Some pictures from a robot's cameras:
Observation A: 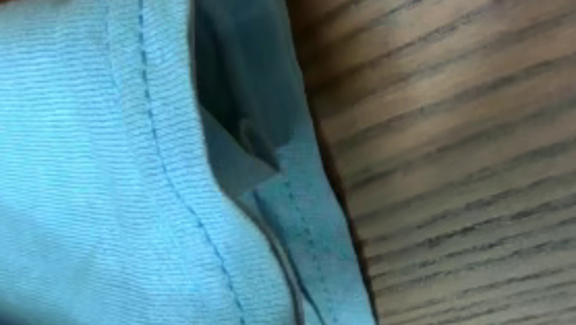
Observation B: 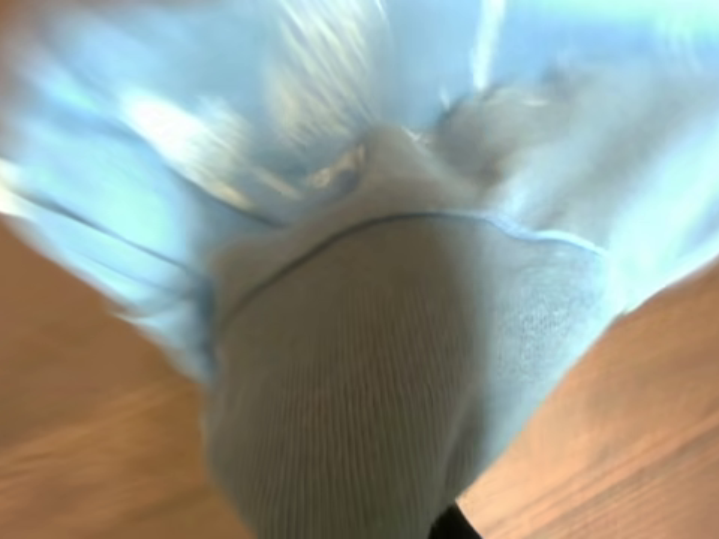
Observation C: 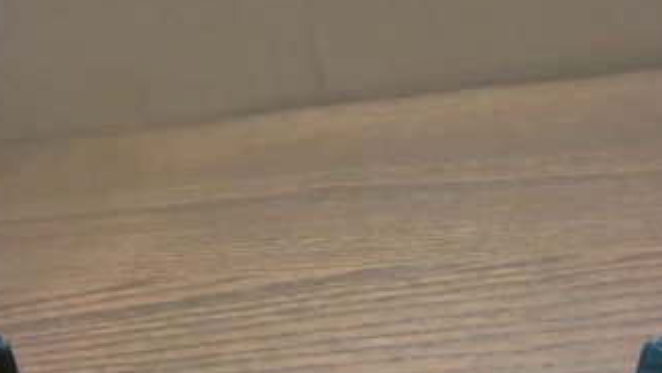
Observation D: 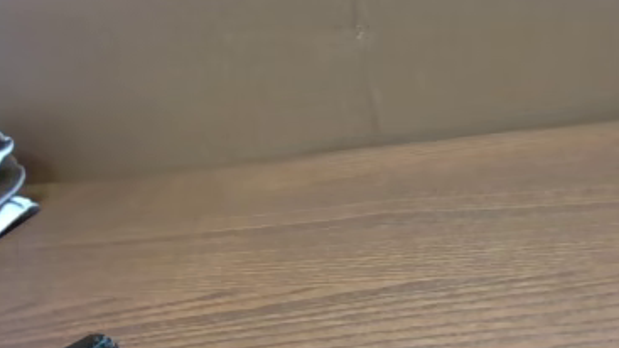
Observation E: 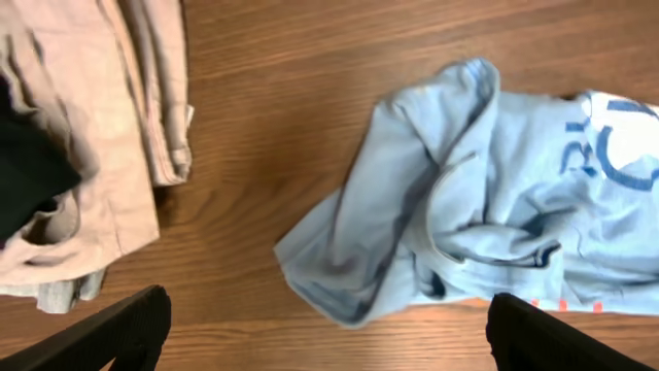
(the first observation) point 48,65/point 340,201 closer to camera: Point 48,65
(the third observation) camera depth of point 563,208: 438mm
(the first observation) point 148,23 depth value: 100mm
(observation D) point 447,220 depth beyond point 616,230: 71mm
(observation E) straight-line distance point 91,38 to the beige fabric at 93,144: 68mm
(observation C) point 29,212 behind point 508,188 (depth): 90mm
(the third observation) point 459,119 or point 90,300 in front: Point 90,300
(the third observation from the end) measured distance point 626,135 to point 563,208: 112mm
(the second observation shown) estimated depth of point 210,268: 272mm
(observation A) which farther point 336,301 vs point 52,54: Point 336,301
